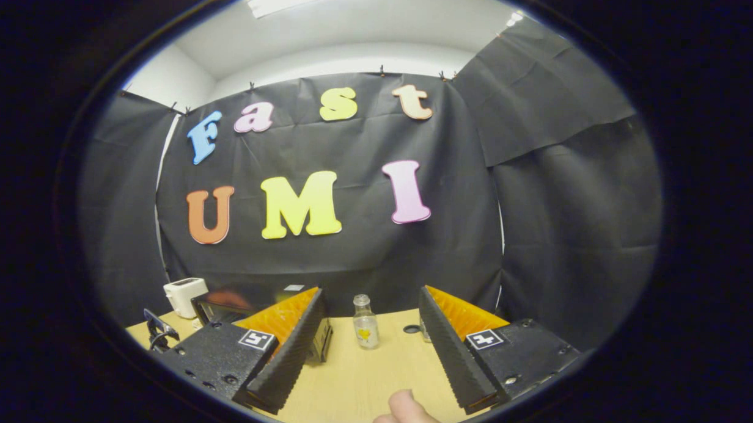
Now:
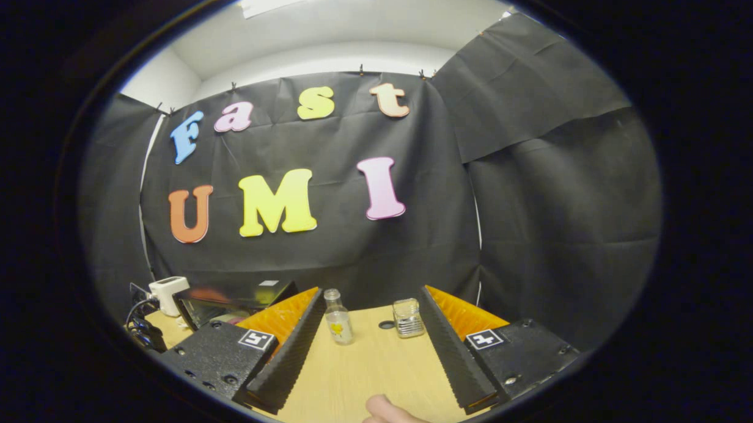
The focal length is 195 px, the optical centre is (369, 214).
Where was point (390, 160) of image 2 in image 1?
[415, 163]
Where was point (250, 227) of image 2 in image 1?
[273, 230]
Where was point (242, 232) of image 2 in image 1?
[264, 234]
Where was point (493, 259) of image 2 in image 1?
[515, 263]
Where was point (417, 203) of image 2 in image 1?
[442, 207]
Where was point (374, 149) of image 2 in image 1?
[399, 152]
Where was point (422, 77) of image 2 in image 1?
[442, 79]
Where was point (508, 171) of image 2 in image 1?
[532, 176]
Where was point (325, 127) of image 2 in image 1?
[349, 129]
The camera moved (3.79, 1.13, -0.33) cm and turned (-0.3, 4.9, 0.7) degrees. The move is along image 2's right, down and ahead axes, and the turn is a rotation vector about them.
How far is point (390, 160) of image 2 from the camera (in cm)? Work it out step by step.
In image 1: (415, 163)
Lens distortion: too large to triangulate
Depth: about 83.3 cm
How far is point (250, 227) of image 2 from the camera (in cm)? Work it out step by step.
In image 1: (273, 230)
Lens distortion: too large to triangulate
Depth: about 72.8 cm
